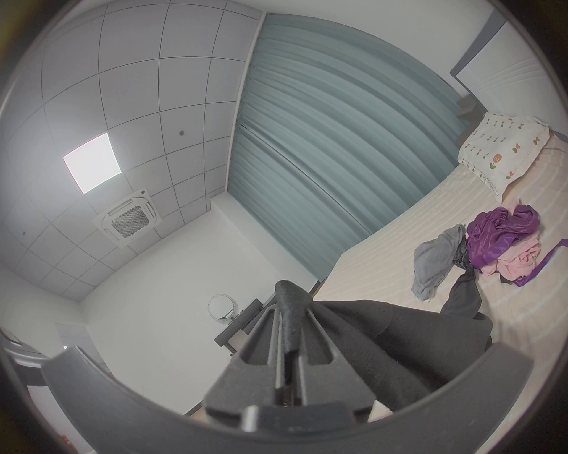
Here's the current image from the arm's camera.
Query: Give me the range from the camera to the surface at (220, 150). (Unit: metres)
Result: 2.38
Query: How long would a straight line from the surface at (253, 291) to the surface at (325, 236) be (metres)?
Result: 1.75
Query: In this picture, how far from the camera is the surface at (175, 222) (metres)?
Result: 2.73
Query: I'd like to know the distance between the surface at (351, 97) and the surface at (172, 329). (Unit: metres)
Result: 4.15
